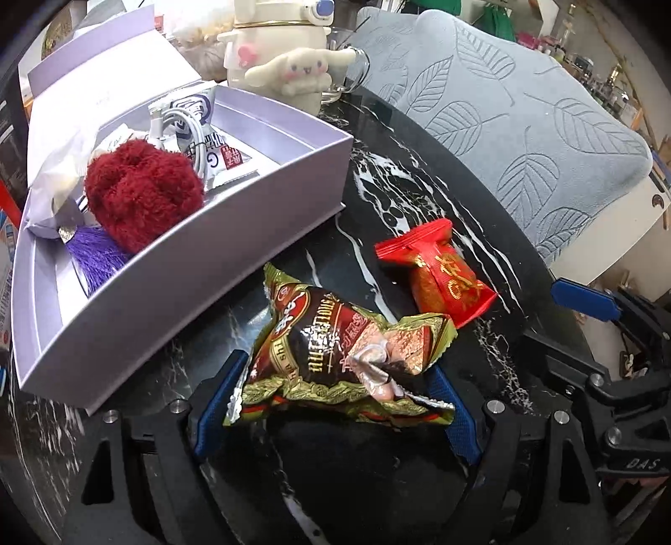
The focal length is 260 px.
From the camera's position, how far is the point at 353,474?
0.321ft

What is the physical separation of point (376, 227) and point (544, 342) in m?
0.128

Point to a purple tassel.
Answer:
(98, 255)

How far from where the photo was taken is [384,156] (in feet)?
0.736

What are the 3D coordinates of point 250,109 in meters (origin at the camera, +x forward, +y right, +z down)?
(0.171, -0.070, -0.145)

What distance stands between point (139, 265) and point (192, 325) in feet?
0.182

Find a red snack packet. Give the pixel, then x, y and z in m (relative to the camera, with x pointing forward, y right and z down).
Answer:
(440, 272), at (0.126, 0.056, -0.006)

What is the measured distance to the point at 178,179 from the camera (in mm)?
103

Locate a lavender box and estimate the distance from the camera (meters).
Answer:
(188, 259), 0.098 meters

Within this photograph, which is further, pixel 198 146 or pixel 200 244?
pixel 198 146

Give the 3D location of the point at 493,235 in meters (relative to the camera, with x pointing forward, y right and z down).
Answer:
(0.190, 0.138, -0.042)

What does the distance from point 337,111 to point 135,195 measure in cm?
26.5

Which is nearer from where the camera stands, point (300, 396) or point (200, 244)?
point (300, 396)

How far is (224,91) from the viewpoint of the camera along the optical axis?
0.577ft

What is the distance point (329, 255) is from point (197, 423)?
118 millimetres

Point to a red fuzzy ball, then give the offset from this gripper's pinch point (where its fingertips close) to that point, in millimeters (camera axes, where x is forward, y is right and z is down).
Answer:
(142, 192), offset (-37, -92, -79)

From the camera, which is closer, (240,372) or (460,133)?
(240,372)

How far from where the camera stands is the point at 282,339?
0.086 m

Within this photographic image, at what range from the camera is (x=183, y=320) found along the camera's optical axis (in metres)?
0.120

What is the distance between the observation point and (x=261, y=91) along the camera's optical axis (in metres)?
0.158

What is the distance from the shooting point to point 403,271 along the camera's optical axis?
0.518 feet
